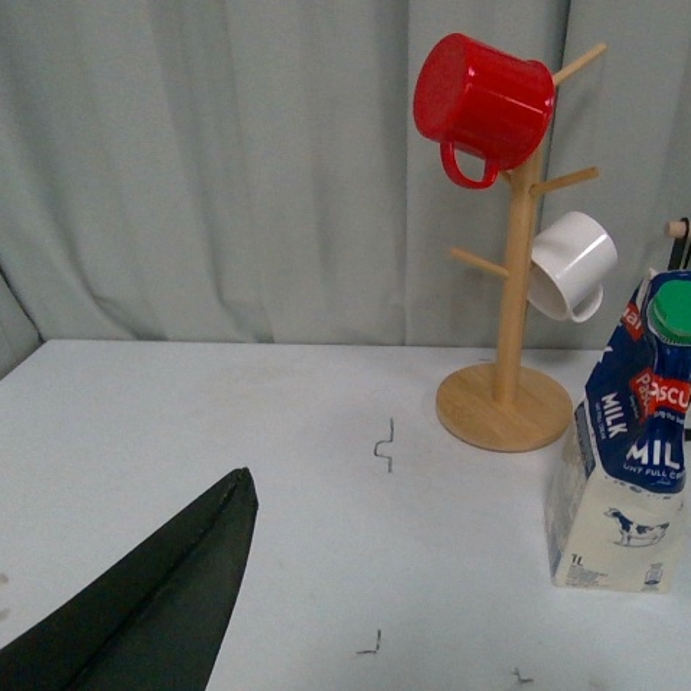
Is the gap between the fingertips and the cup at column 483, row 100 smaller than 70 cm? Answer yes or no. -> Yes
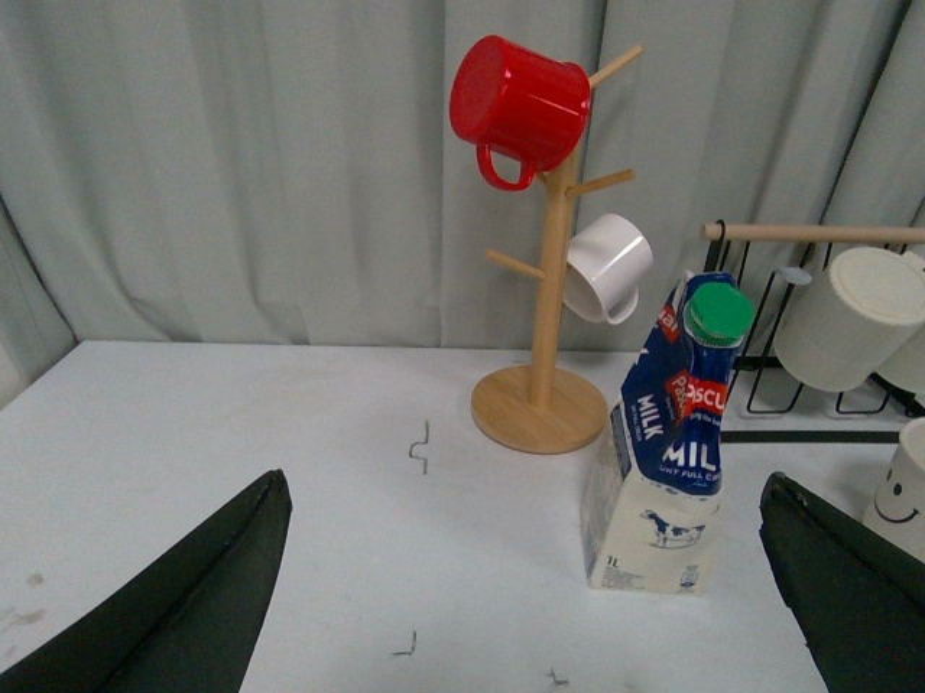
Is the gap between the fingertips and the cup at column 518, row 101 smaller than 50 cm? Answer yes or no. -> Yes
